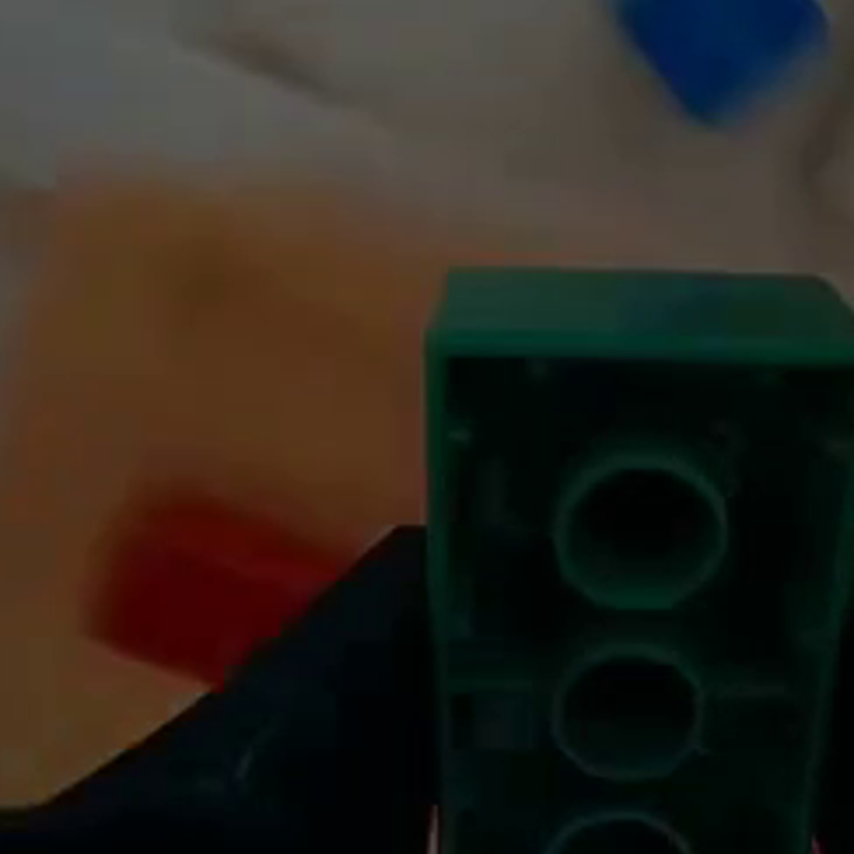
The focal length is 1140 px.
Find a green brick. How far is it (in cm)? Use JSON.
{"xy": [649, 400], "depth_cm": 8.0}
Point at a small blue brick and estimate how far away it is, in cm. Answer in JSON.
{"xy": [719, 8], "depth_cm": 22.2}
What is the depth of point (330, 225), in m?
0.256
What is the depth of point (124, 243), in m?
0.260
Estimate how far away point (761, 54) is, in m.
0.225
